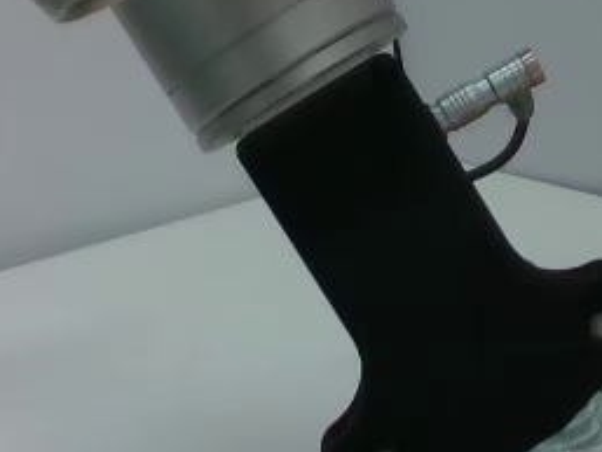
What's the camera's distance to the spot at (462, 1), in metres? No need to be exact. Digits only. 0.88
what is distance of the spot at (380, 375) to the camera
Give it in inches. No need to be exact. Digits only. 13
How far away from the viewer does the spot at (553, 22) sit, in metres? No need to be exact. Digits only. 0.80
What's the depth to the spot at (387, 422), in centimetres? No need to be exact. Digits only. 32
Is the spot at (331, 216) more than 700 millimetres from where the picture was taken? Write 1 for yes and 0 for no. 0
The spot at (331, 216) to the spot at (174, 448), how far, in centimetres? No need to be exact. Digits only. 27
